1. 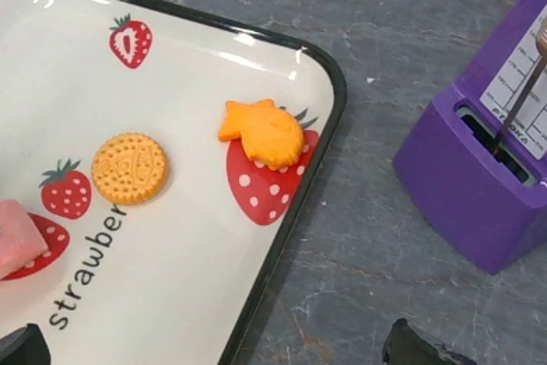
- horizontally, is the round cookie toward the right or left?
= left
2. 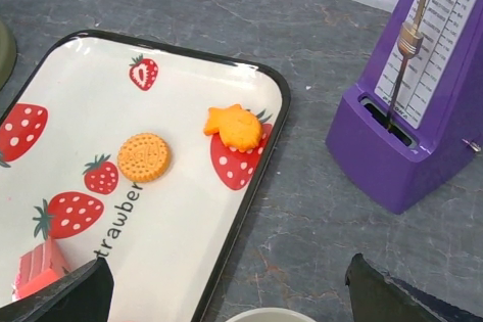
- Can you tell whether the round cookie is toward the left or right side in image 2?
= left
